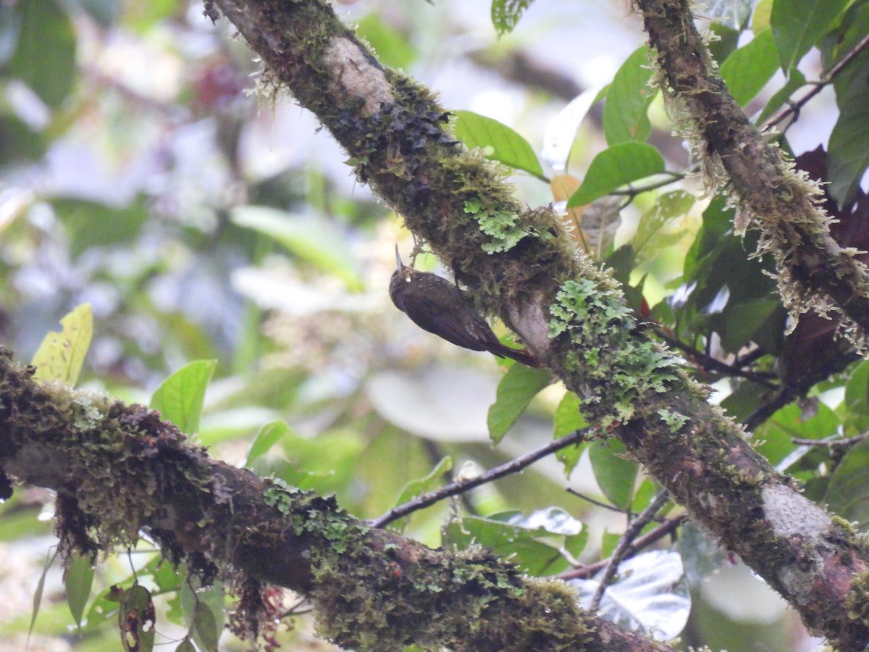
Prompt: Quick one: depth of the green leaf at column 524, row 538 in meters? Roughly is fine. Reply in plain English.
Response: Relative to the camera, the green leaf at column 524, row 538 sits at a depth of 1.02 m.

Prompt: I want to know how far the surface at column 65, row 492 is from the camera. Report lengths in meters. Roughly is fine. Reply in plain English.
Response: From the viewpoint of this photo, the surface at column 65, row 492 is 0.83 m away.

Prompt: Estimate the real-world distance between the pale green lichen at column 608, row 348 and the green leaf at column 524, row 538. Report lengths in meters. Roughly is fine. Reply in plain English.
Response: Measured point to point, the pale green lichen at column 608, row 348 and the green leaf at column 524, row 538 are 0.27 m apart.

Prompt: If you stretched a string from the yellowing leaf at column 65, row 348 straight to the surface at column 803, row 285, how long would it be in meters? Roughly is fine. Reply in plain English.
Response: A straight line from the yellowing leaf at column 65, row 348 to the surface at column 803, row 285 would be 0.57 m long.

Prompt: I'm trying to figure out if the pale green lichen at column 608, row 348 or the yellowing leaf at column 65, row 348 is closer to the camera. Which? Reply in plain English.
Response: Looking at the pale green lichen at column 608, row 348 and the yellowing leaf at column 65, row 348, the camera sits closer to the pale green lichen.

